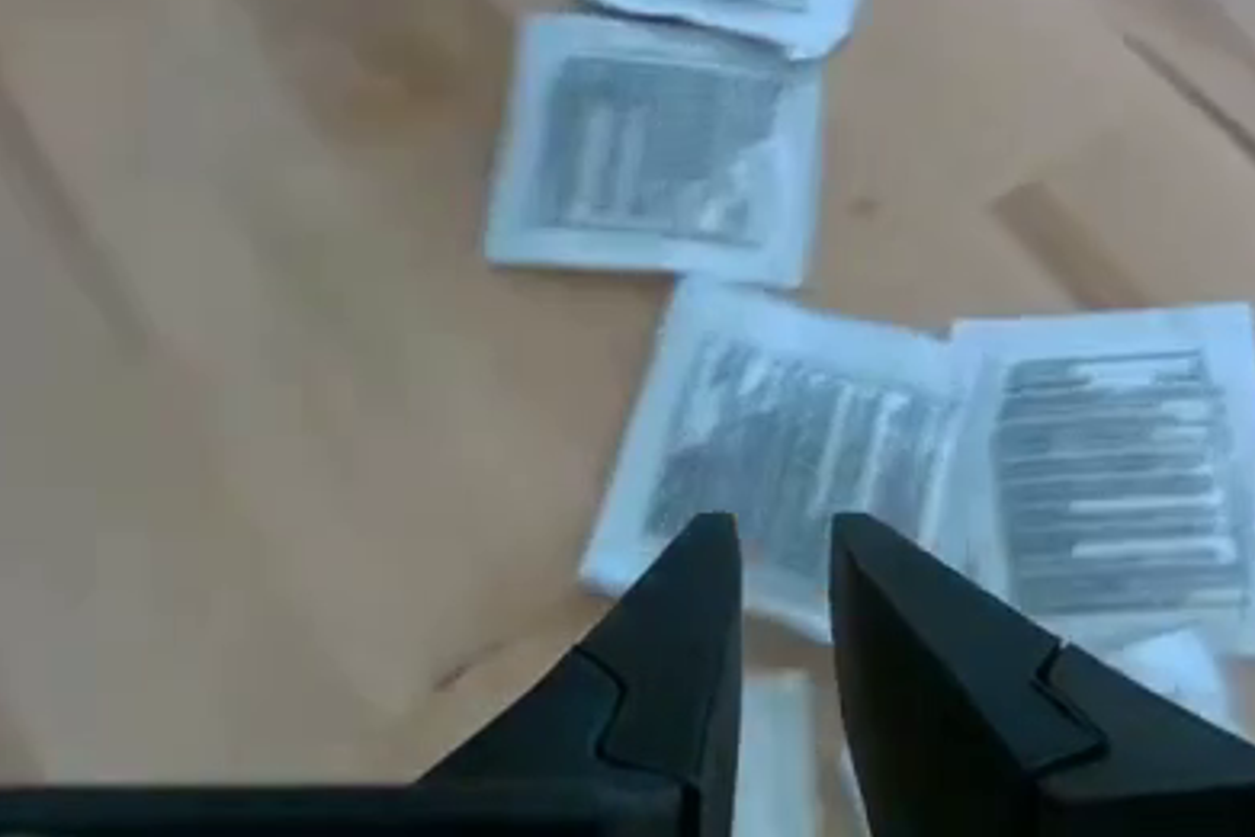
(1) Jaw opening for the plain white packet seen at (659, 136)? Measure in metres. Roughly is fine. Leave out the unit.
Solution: 0.06
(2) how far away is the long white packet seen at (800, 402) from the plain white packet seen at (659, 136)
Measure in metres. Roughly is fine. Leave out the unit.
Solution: 0.06
